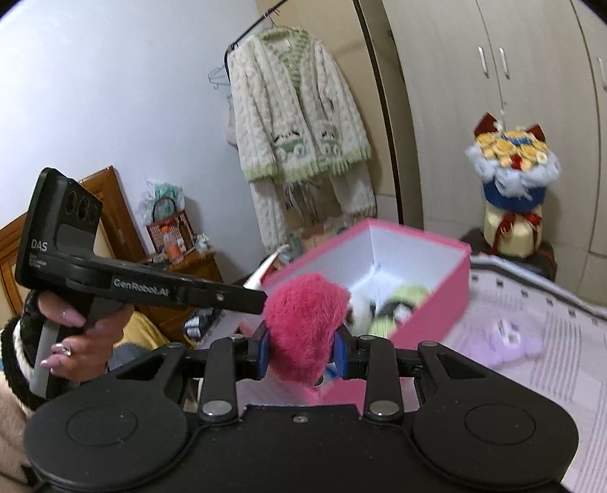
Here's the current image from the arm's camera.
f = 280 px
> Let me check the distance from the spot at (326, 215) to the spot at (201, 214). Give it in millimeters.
That's roughly 716 millimeters.
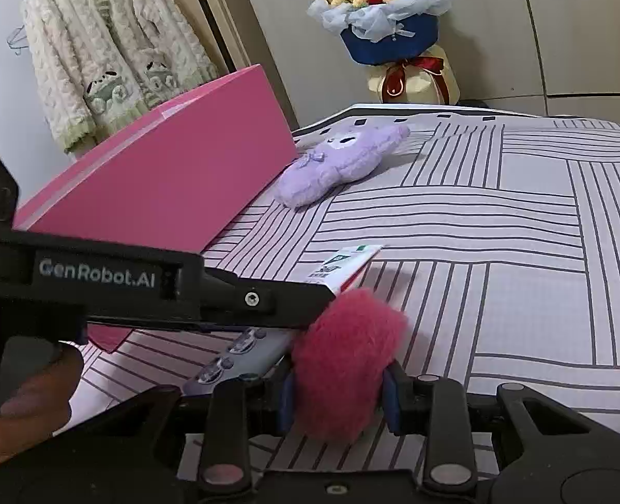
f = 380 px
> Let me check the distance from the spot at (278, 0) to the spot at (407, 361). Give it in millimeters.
That's roughly 1044 millimeters.
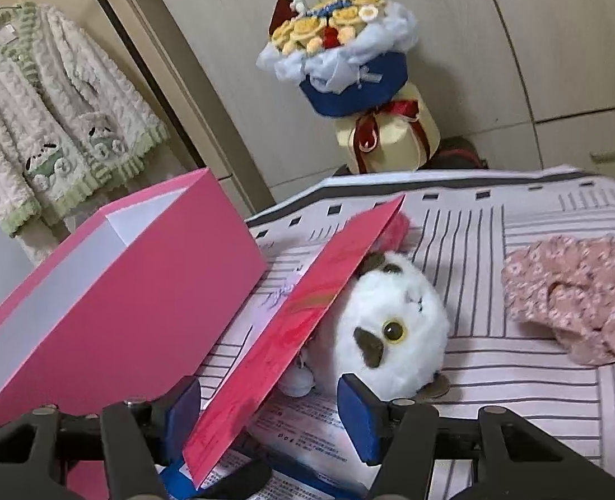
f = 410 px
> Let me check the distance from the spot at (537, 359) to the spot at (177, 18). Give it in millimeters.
That's roughly 1050 millimeters.
